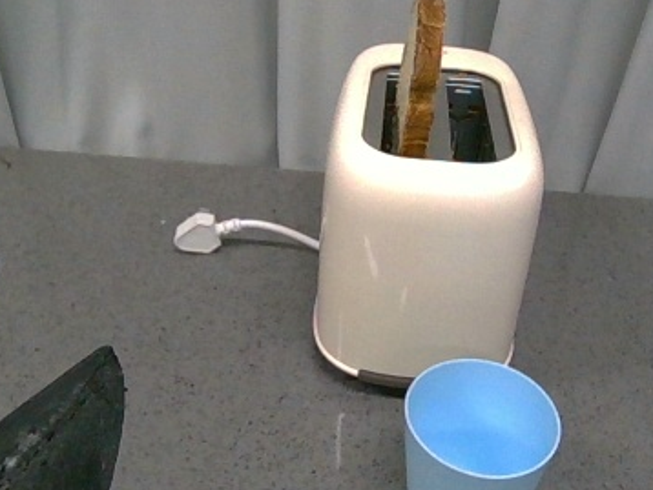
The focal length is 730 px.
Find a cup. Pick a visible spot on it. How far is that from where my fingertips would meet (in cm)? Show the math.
Where the fingertips would meet: at (428, 374), depth ≈ 10.2 cm
Cup: at (484, 430), depth ≈ 41.3 cm
Ahead = object depth - fingertip depth = 41.3 - 10.2 = 31.1 cm
Right of the fingertips ≈ 6.3 cm
Down from the fingertips ≈ 8.9 cm
Straight-line distance = sqrt(ahead^2 + right^2 + down^2) = sqrt(31.1^2 + 6.3^2 + 8.9^2) = 33.0 cm
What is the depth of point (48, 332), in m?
0.518
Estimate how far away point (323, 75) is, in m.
0.676
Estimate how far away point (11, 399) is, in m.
0.463
